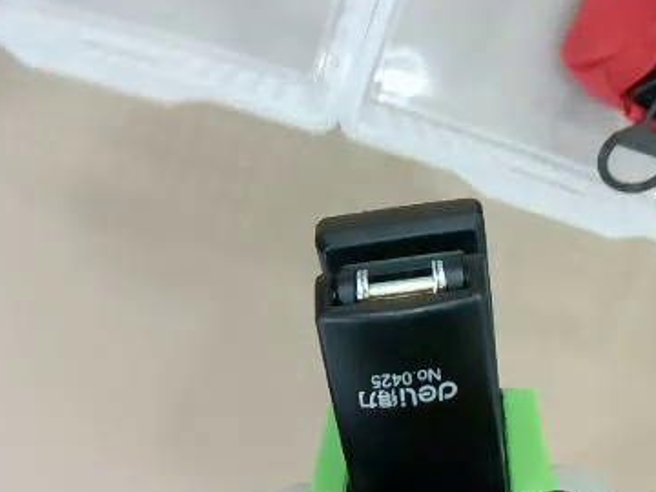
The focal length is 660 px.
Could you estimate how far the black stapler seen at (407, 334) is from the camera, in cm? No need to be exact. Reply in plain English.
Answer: The black stapler seen at (407, 334) has a depth from the camera of 11 centimetres.
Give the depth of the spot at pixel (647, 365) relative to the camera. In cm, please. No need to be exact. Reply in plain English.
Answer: From the lens, the spot at pixel (647, 365) is about 41 centimetres away.
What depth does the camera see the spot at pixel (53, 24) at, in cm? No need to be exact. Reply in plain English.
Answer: In camera coordinates, the spot at pixel (53, 24) has a depth of 31 centimetres.
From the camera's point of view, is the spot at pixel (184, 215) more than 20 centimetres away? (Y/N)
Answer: Y
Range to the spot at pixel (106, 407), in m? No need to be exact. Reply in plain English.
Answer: The range from the camera to the spot at pixel (106, 407) is 0.41 metres.
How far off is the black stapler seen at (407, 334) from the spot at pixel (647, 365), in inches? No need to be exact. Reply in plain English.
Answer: The direct distance between the spot at pixel (647, 365) and the black stapler seen at (407, 334) works out to 14 inches.
